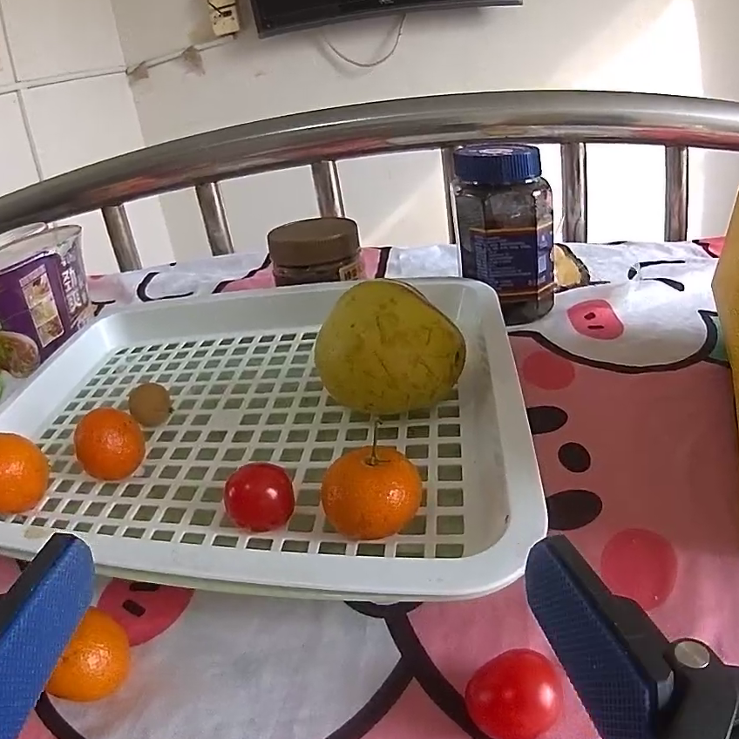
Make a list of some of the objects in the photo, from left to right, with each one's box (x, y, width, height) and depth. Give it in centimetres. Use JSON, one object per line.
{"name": "orange tangerine", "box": [46, 607, 84, 95], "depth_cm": 16.0}
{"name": "orange tangerine", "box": [73, 408, 73, 73], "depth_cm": 25.1}
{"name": "small brown fruit", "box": [127, 382, 46, 45], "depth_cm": 30.1}
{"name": "red cherry tomato", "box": [224, 462, 71, 70], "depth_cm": 21.1}
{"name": "jar with brown lid", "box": [268, 217, 96, 70], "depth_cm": 37.8}
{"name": "green pear", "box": [315, 280, 151, 135], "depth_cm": 24.0}
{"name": "orange tangerine", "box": [320, 446, 103, 94], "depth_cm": 19.2}
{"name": "glass jar blue lid", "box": [453, 143, 88, 42], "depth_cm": 31.1}

